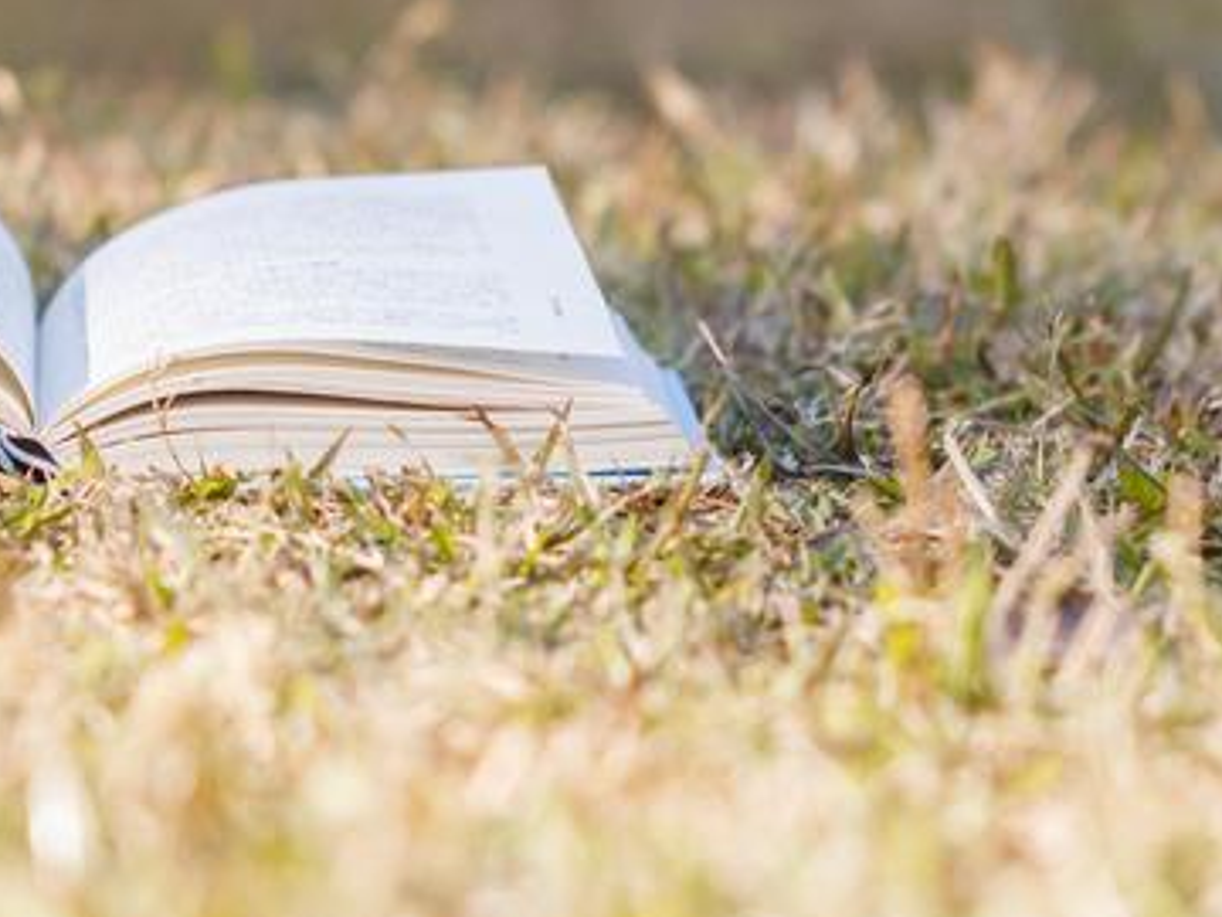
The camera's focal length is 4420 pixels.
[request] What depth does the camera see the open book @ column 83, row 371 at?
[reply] roughly 960 mm
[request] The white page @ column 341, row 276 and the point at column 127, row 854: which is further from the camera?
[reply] the white page @ column 341, row 276
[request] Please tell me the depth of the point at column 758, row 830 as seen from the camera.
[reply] roughly 791 mm
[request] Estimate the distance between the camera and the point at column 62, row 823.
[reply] roughly 785 mm
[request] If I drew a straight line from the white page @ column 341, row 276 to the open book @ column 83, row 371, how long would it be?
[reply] roughly 60 mm
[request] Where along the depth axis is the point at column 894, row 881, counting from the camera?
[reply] roughly 775 mm
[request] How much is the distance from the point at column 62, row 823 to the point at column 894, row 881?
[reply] roughly 148 mm
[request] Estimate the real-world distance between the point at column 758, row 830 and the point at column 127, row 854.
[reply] roughly 113 mm
